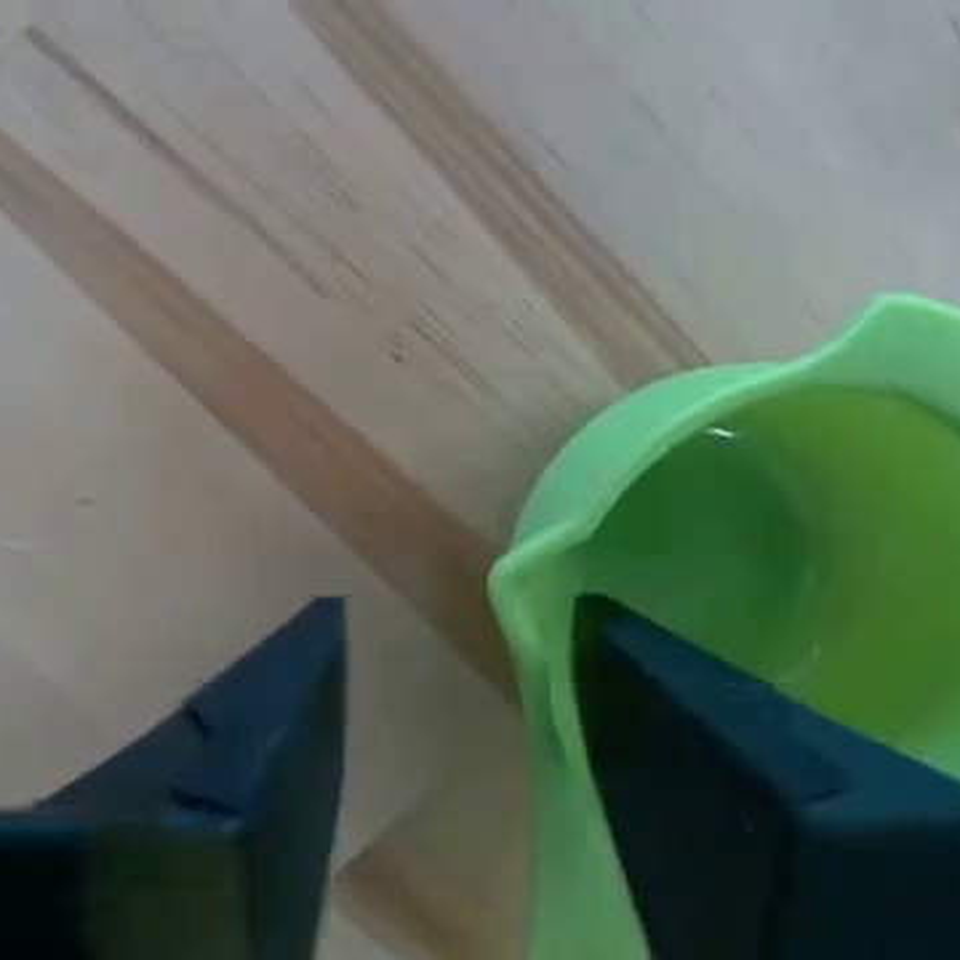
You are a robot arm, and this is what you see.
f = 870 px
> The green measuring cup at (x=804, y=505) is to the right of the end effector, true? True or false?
True.
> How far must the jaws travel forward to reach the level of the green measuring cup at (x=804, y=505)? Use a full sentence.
The approach depth from the fingertips to the green measuring cup at (x=804, y=505) is about 20 millimetres.
